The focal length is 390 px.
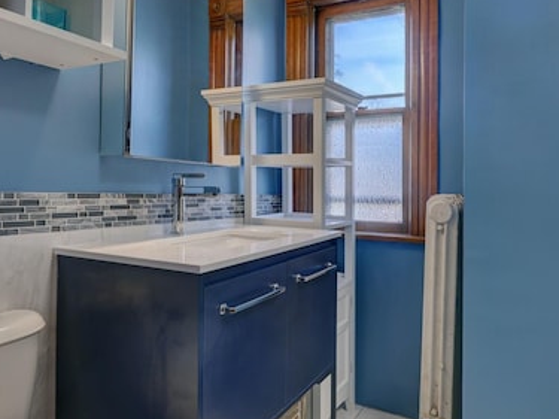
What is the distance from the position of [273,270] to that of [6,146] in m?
0.79

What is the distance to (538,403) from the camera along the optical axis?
1.30 metres

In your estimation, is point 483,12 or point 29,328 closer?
point 29,328

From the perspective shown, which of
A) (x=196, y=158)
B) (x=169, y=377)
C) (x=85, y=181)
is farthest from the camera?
(x=196, y=158)

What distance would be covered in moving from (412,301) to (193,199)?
1.20 m

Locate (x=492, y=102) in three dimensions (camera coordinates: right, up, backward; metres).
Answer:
(0.76, 0.38, -1.30)

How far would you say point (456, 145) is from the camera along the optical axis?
1823 millimetres

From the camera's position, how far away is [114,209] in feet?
4.38

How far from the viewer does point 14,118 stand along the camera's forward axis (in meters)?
1.08

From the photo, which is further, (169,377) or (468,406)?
(468,406)

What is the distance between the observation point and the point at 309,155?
175 cm

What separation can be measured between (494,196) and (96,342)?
4.34 feet

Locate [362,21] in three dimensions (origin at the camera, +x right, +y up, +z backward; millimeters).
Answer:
(478, 1073, -2101)

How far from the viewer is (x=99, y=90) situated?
4.20ft

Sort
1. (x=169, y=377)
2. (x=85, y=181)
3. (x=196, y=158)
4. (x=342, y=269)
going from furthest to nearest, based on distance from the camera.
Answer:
(x=342, y=269), (x=196, y=158), (x=85, y=181), (x=169, y=377)

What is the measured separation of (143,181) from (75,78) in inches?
15.7

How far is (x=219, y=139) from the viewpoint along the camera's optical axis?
1.80 meters

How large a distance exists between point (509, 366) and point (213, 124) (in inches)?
58.5

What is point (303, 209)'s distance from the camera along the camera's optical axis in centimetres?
229

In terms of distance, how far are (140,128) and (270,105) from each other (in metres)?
0.75

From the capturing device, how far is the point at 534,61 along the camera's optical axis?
1.22m

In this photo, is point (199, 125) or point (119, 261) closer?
point (119, 261)

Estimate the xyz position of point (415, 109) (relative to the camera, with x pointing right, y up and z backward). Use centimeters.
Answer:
(70, 52, -192)
